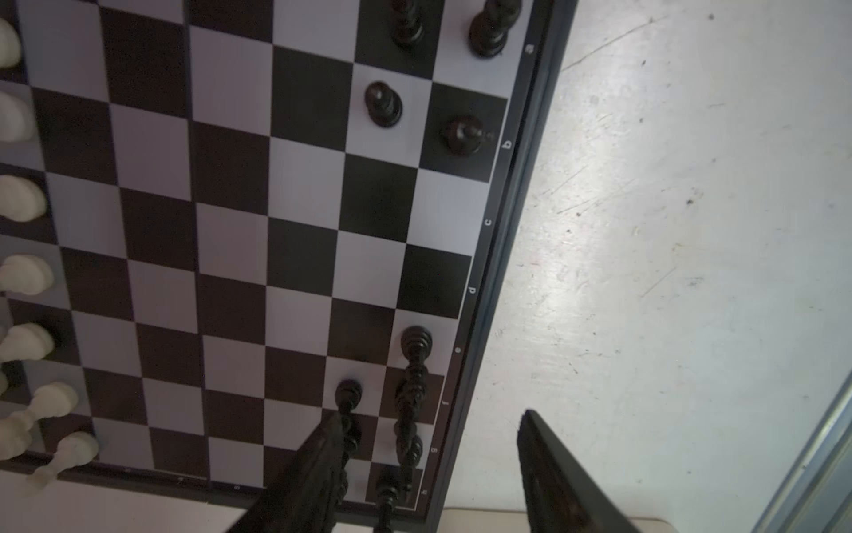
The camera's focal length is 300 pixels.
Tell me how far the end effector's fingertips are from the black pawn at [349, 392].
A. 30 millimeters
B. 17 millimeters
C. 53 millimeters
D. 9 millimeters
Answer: C
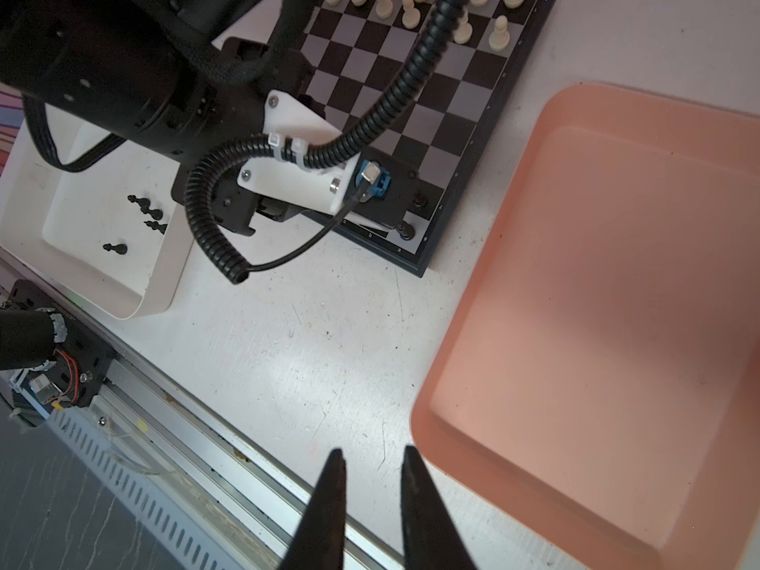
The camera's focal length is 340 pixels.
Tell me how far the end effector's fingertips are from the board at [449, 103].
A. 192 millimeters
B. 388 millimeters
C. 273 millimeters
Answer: C
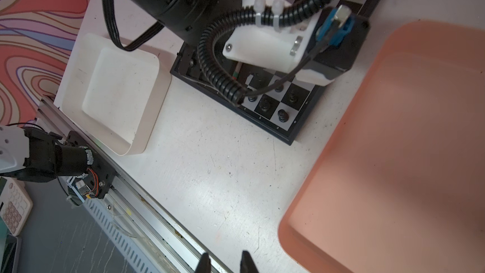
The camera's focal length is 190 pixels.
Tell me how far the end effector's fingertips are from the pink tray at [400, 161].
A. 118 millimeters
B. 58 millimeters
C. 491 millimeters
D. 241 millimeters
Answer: D
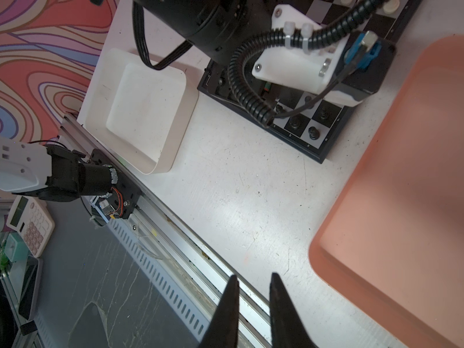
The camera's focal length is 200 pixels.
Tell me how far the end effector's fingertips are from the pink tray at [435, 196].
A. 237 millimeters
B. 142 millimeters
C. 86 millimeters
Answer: A
